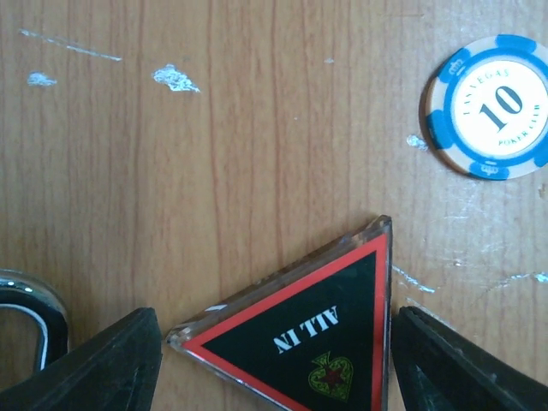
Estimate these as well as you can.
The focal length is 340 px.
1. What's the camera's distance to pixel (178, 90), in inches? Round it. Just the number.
4
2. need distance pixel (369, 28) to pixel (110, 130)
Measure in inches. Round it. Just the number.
3
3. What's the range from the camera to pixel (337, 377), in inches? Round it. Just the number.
4
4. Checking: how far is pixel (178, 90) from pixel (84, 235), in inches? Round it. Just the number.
2
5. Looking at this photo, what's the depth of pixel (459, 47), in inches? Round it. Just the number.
4
